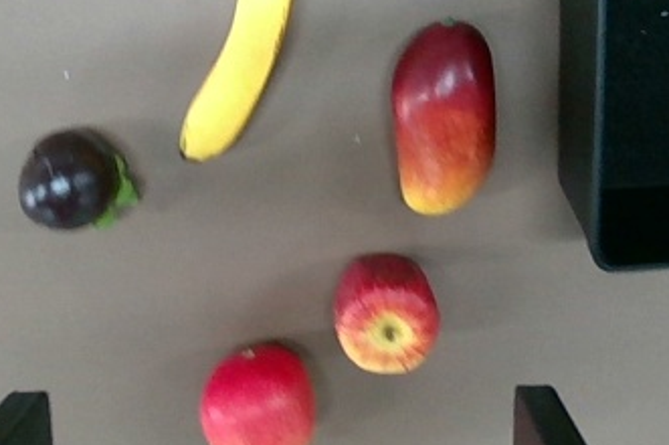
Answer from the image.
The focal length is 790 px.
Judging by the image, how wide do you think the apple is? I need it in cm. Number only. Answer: 6.6
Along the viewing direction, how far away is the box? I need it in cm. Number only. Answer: 43.4
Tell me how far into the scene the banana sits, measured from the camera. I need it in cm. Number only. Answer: 46.5
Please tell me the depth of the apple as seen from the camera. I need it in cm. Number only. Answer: 48.3
